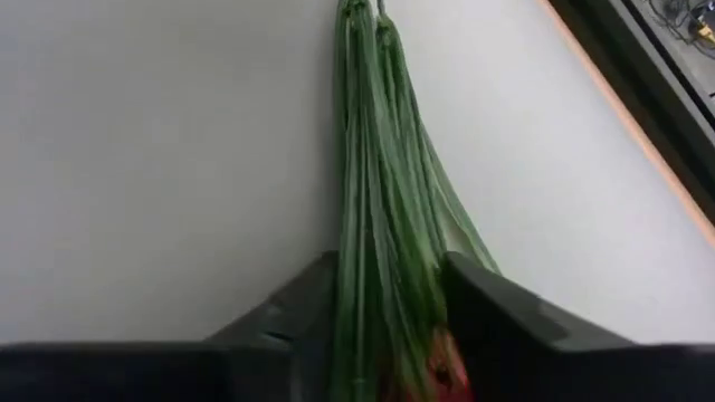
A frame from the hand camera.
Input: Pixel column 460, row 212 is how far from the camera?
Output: Roughly 5.0 inches.
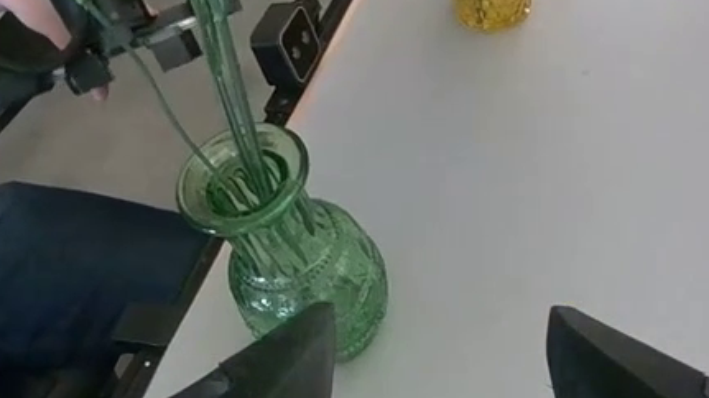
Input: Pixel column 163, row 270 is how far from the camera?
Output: Roughly 23.2 inches.
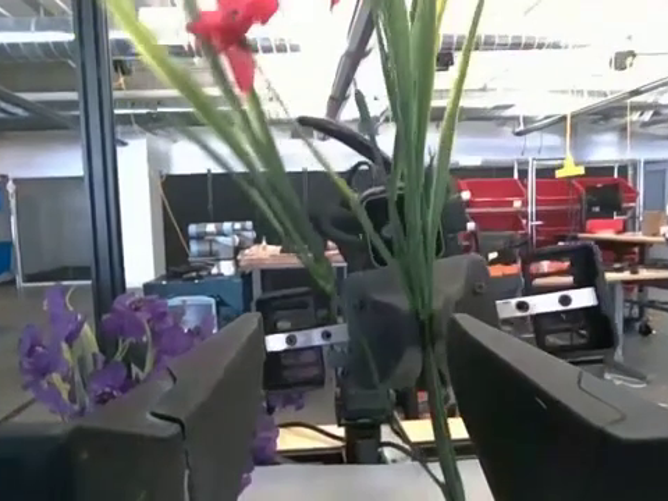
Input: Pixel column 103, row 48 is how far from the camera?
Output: Roughly 24.1 inches.
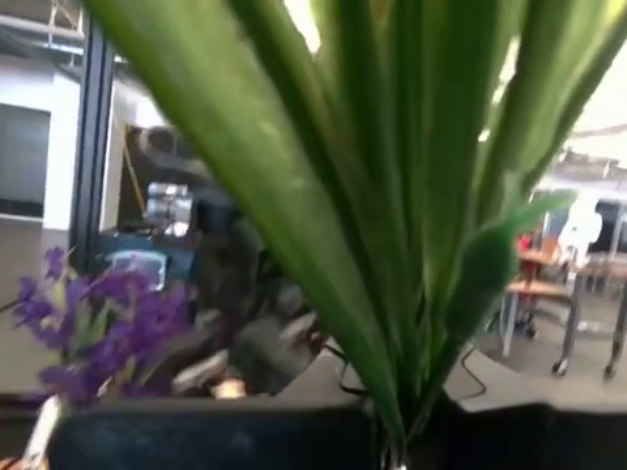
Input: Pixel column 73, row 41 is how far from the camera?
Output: Roughly 171.0 inches.
